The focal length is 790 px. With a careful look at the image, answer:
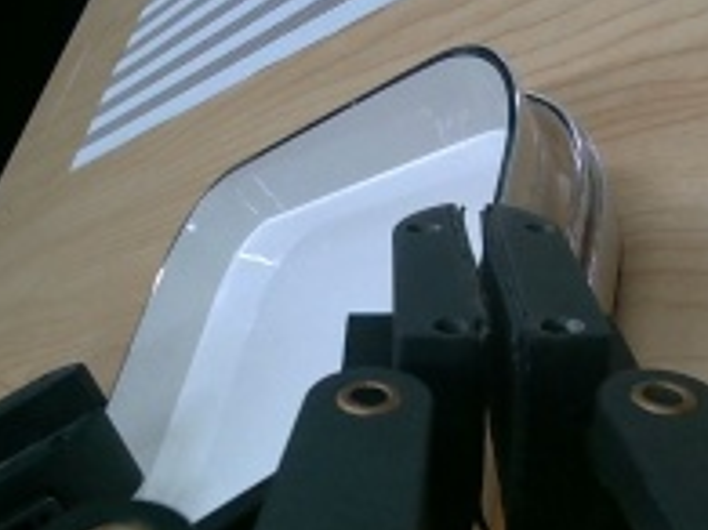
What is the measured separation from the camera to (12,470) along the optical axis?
178 millimetres

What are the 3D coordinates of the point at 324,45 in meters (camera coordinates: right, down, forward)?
(-0.011, -0.084, 0.298)

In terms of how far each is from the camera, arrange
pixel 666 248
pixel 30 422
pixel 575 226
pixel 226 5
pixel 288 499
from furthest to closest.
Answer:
1. pixel 226 5
2. pixel 30 422
3. pixel 666 248
4. pixel 575 226
5. pixel 288 499

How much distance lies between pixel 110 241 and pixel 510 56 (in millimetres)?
239

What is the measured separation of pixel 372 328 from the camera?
0.093 m

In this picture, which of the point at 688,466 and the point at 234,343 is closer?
the point at 688,466

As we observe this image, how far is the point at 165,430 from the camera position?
9.02 inches

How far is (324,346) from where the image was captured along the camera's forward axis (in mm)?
202

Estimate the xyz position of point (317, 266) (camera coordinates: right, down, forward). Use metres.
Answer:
(-0.010, 0.000, 0.220)

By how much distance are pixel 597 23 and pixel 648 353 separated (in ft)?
0.291

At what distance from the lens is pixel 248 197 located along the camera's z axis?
236 millimetres

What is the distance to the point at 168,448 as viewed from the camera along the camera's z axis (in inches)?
8.98

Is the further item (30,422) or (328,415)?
(30,422)

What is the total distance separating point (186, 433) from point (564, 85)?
140 millimetres

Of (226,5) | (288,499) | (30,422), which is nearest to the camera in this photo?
(288,499)

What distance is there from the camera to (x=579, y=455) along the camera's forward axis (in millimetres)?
78

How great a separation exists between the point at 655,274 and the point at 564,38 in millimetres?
76

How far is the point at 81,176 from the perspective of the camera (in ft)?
1.553

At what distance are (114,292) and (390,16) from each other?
17.4cm

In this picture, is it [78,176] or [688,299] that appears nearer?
[688,299]

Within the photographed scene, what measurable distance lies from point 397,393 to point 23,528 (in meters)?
0.139

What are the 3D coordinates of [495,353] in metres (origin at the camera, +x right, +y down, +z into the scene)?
(0.015, 0.009, 0.084)

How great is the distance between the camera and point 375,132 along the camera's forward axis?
7.83 inches
